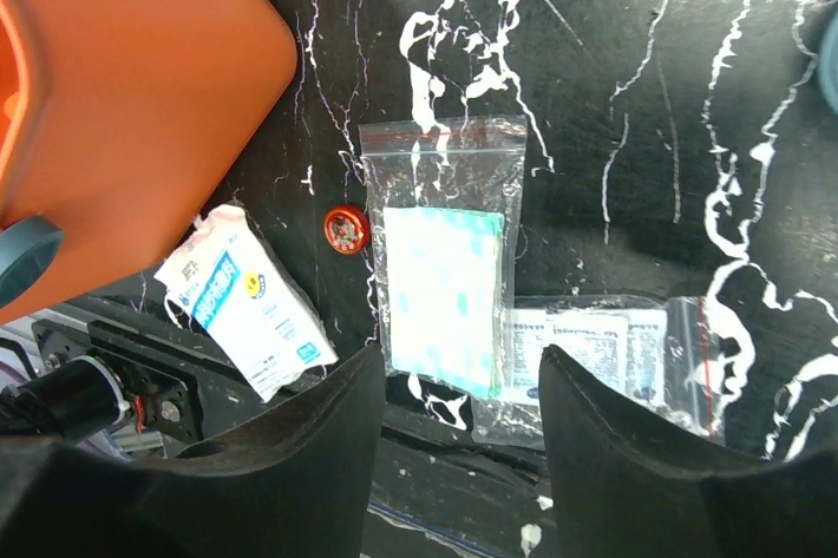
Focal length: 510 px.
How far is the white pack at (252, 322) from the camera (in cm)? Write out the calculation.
Actual size ≈ 10.6 cm
Edge pixels: (191, 236), (293, 381)
Size in pixels = sqrt((293 - 191)^2 + (381 - 236)^2) = 177 px
Distance from the camera = focal length * actual size / size in pixels = 510 * 10.6 / 177 = 30.5 cm
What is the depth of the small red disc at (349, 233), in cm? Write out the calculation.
Actual size ≈ 2.6 cm
Edge pixels: (336, 206), (358, 252)
Size in pixels = sqrt((358 - 336)^2 + (252 - 206)^2) = 51 px
Distance from the camera = focal length * actual size / size in pixels = 510 * 2.6 / 51 = 26.0 cm
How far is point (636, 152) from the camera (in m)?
0.205
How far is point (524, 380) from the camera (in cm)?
25.2
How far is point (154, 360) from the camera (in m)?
0.414
